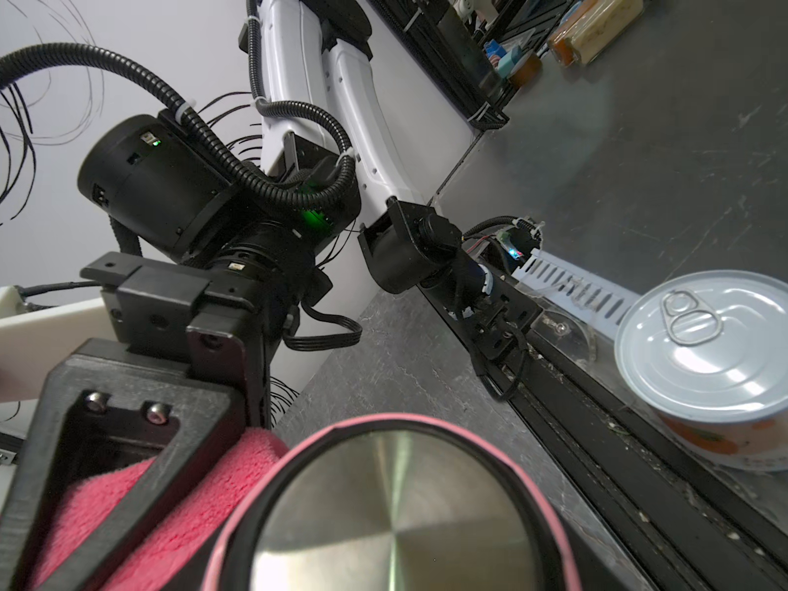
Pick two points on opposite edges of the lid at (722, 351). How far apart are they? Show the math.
True span ≈ 7.3 cm
Edge pixels: (722, 270), (722, 422)
Span in pixels = 422 - 270 = 152 px
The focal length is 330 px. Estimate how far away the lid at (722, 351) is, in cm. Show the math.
Distance from the camera = focal length · true span / span in pixels = 330 · 7.3 / 152 = 15.8 cm
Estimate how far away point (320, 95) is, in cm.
31.3
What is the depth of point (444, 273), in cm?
35.9
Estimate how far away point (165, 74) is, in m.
0.499
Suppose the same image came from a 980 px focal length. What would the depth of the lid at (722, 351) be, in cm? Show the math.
Distance from the camera = focal length · true span / span in pixels = 980 · 7.3 / 152 = 47.1 cm
